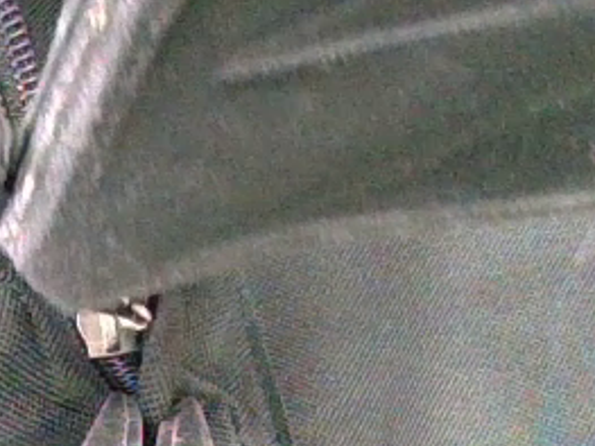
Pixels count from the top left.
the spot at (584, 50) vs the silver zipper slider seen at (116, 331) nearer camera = spot at (584, 50)
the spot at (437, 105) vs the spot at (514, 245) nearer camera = spot at (437, 105)
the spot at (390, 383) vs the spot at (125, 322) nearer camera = spot at (125, 322)
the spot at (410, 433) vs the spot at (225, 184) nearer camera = spot at (225, 184)
